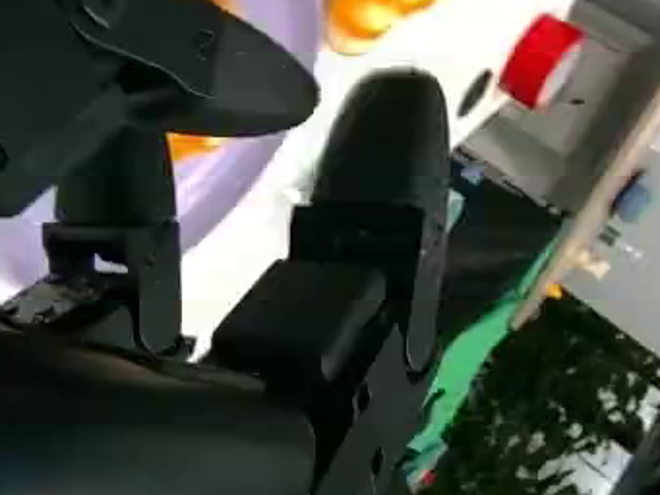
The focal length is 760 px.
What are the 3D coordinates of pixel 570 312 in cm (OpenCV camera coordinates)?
(119.2, 32.2, 377.3)

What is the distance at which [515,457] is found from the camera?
4.07m

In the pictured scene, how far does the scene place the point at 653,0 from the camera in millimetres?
2023

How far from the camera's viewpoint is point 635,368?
3.84m

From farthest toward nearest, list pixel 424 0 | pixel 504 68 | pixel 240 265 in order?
pixel 504 68 → pixel 240 265 → pixel 424 0

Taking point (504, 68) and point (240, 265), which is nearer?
point (240, 265)

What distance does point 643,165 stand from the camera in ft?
7.49

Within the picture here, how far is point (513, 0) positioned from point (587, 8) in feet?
5.20

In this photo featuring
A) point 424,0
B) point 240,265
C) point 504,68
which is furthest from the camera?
point 504,68

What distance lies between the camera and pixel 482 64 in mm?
733

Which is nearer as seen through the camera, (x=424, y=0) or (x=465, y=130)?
(x=424, y=0)

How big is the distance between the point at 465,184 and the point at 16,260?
957 millimetres

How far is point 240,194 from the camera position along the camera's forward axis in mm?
438

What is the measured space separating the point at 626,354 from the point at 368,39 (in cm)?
374.6

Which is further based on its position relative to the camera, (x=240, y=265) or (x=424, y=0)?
(x=240, y=265)

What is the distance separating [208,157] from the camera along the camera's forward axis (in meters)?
0.42

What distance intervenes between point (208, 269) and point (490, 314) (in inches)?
27.82

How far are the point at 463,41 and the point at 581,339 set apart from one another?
3.44 metres

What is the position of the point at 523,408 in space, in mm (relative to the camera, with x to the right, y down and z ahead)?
(1005, 842, 3946)

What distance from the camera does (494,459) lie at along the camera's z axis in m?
4.07

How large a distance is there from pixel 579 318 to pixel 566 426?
639 mm

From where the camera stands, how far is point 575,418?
13.124 ft

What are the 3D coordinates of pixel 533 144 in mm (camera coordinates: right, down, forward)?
(605, -309, 2260)
